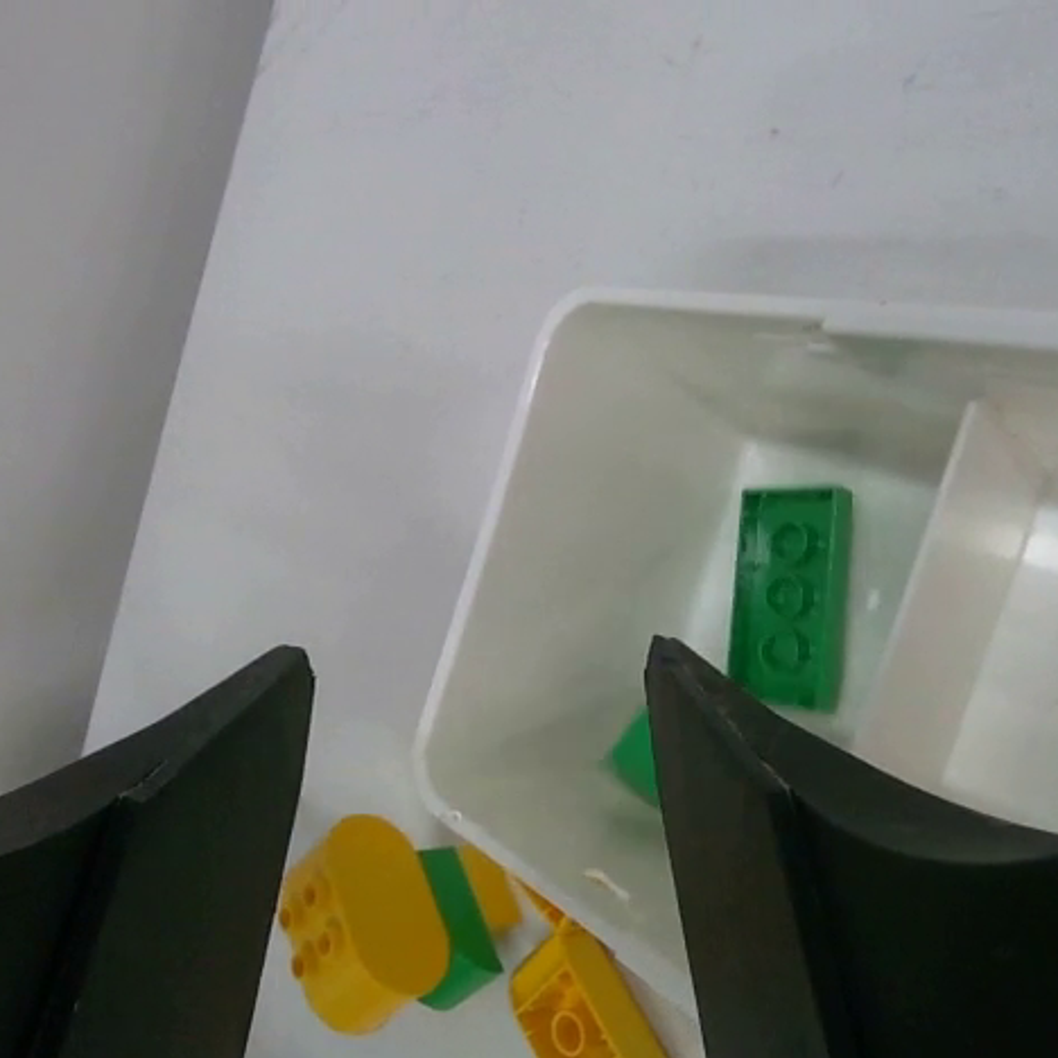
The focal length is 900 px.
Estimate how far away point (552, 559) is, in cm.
25.0
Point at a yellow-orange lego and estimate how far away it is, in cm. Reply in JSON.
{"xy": [360, 921], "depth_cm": 27.9}
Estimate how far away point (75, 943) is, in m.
0.072
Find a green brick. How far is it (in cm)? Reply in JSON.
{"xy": [475, 966], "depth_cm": 29.9}
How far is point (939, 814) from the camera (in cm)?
7.7
